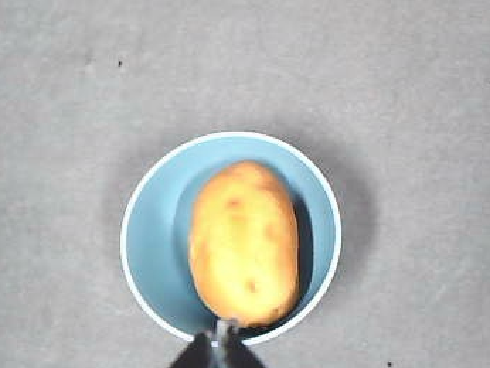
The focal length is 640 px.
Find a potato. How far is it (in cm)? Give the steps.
Pixel: (242, 245)
Opposite edges: (243, 162), (243, 324)
Size in pixels = 324 - 162 = 162 px
True size: about 9.0 cm
Distance = focal length * true size / size in pixels = 640 * 9.0 / 162 = 35.6 cm
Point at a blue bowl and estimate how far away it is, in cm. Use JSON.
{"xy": [157, 214], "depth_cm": 37.3}
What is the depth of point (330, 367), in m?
0.37
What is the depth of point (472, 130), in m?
0.39
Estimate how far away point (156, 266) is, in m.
0.36
